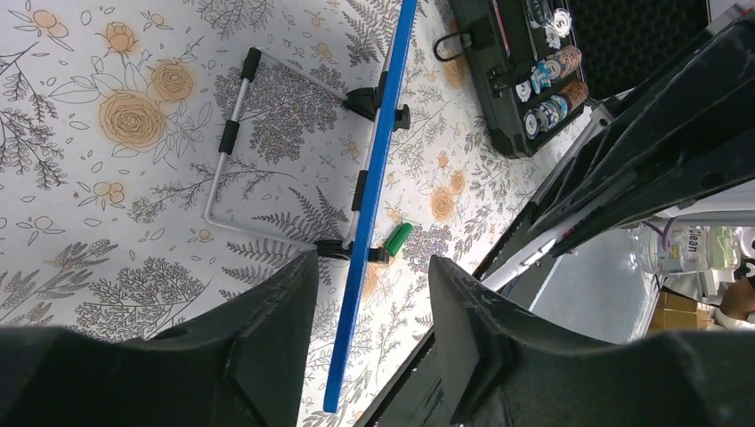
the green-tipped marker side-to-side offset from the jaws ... 21 mm to the right
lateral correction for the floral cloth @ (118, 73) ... left
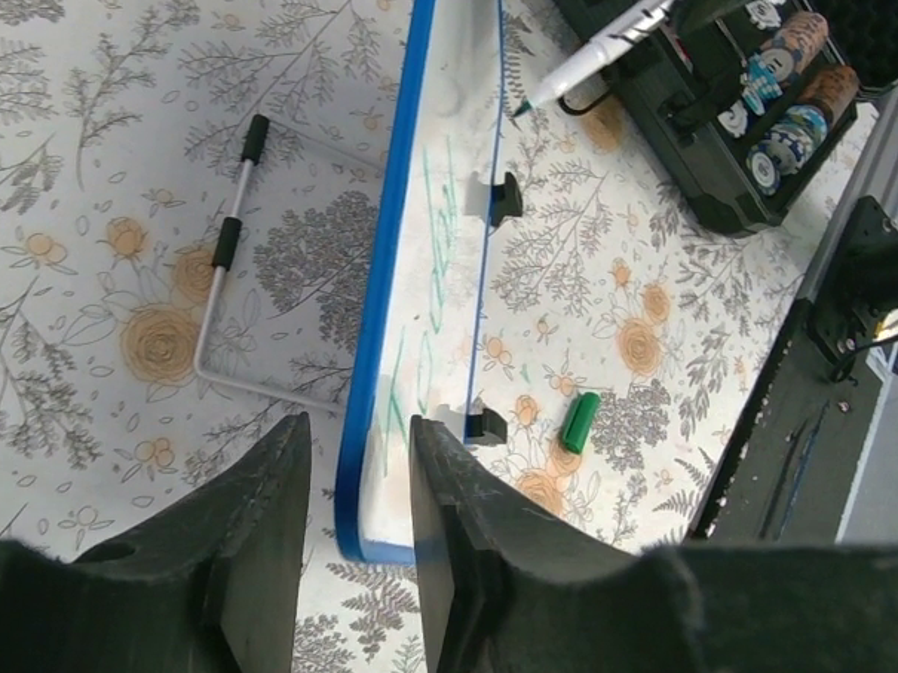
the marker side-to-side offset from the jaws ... 87 mm to the right
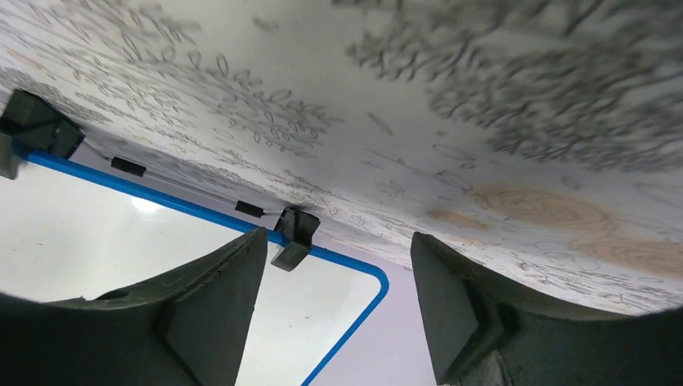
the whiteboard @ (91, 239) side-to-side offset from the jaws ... 141 mm to the left
